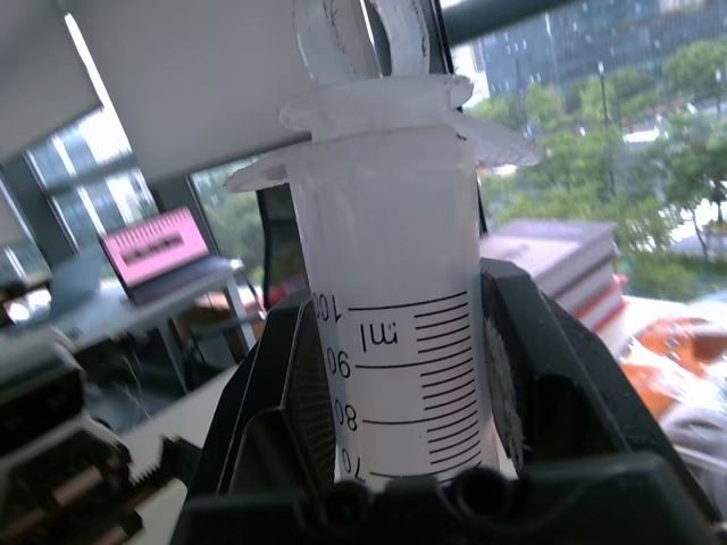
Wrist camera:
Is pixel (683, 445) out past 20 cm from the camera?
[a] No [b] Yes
[b]
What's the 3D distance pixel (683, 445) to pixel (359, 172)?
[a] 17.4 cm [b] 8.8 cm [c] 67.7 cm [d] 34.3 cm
[d]
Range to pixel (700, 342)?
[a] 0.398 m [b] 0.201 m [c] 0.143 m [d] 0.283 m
[a]
